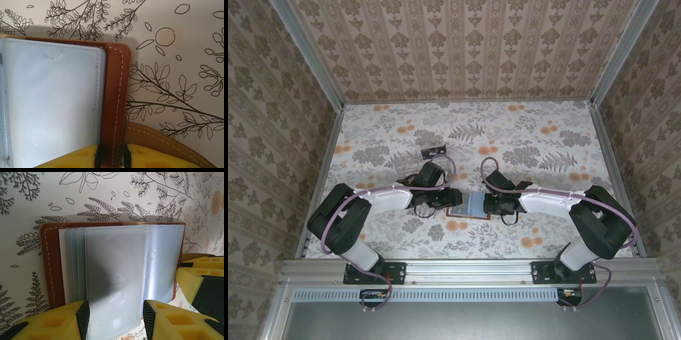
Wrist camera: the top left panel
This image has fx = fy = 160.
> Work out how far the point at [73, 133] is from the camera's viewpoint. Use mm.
91 mm
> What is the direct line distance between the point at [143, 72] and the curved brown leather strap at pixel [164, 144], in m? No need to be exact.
0.04 m
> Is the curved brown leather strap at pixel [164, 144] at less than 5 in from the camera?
yes
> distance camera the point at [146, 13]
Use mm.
79 mm
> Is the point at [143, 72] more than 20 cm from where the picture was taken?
no
